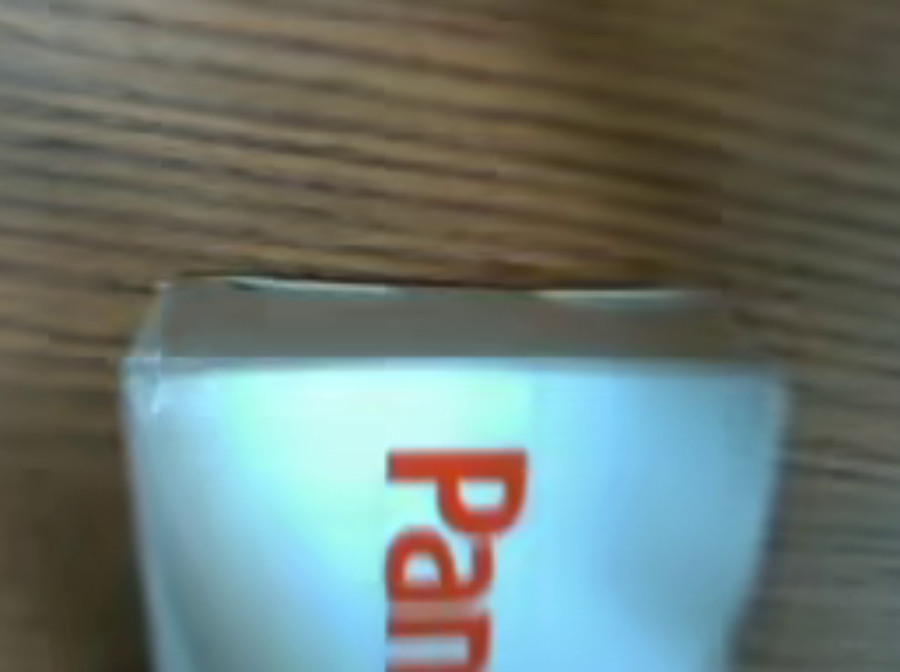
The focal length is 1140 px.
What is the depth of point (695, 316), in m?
0.107
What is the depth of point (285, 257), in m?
0.105
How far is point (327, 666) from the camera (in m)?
0.093
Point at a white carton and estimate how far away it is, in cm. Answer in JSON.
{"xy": [453, 474], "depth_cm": 8.6}
